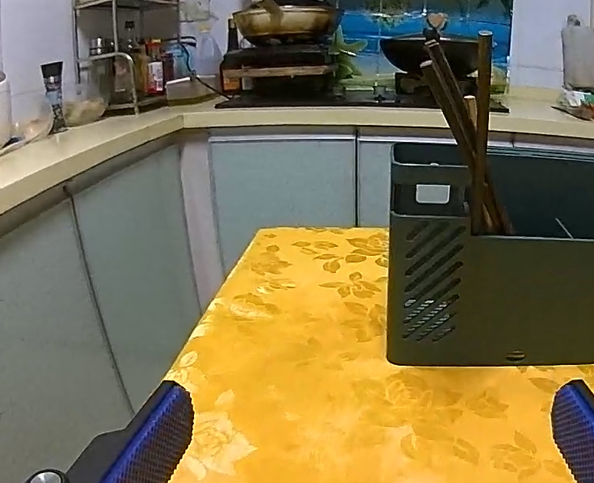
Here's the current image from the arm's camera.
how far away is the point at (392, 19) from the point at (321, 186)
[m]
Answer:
The distance from the point at (321, 186) to the point at (392, 19) is 0.73 m.
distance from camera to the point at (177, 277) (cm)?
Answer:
From where the picture was taken, the point at (177, 277) is about 120 cm away.
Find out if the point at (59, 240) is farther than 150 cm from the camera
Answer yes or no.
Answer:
no
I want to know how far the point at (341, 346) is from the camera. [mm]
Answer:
Measured from the camera, the point at (341, 346) is 394 mm away.
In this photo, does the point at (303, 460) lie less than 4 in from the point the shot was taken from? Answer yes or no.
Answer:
no
